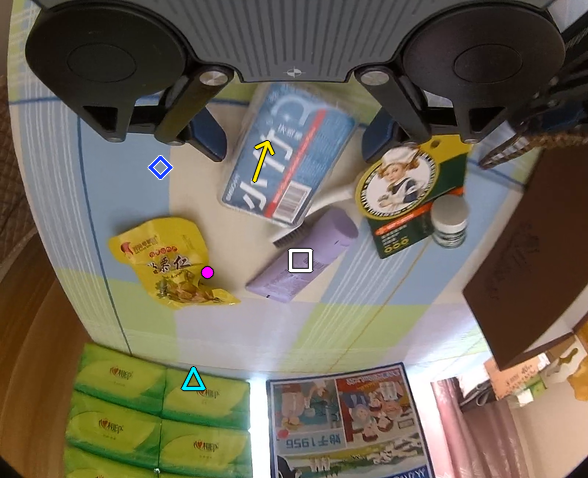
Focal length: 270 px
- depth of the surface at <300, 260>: 201 mm.
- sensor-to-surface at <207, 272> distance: 229 mm.
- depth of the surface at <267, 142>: 138 mm.
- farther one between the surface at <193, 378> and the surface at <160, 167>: The surface at <193, 378>.
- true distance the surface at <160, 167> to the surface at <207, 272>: 101 mm.
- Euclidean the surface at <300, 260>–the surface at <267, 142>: 95 mm.
